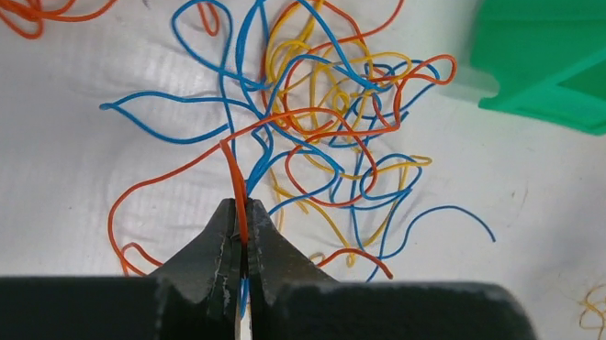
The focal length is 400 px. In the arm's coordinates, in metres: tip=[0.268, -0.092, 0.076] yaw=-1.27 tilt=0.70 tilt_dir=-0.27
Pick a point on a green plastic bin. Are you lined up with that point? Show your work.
Green plastic bin: at (554, 28)
Going straight down, the gripper lands at: (194, 161)
Gap right in the image ≈ 0.176 m
Gap up in the image ≈ 0.066 m
Image right, in the arm's axes = (cos(yaw), sin(yaw)) = (cos(-1.27), sin(-1.27)) = (0.296, -0.955)
Image up, in the arm's axes = (-sin(yaw), cos(yaw)) = (0.955, 0.296)
Move = gap right × image right + gap up × image up = 0.176 × (0.296, -0.955) + 0.066 × (0.955, 0.296) = (0.115, -0.149) m
New position = tip + move = (0.268, -0.092) + (0.115, -0.149) = (0.383, -0.241) m
Length of the move = √(0.115² + (-0.149)²) = 0.188 m
Lined up (within 0.02 m)? 0.188 ≥ 0.02, so no
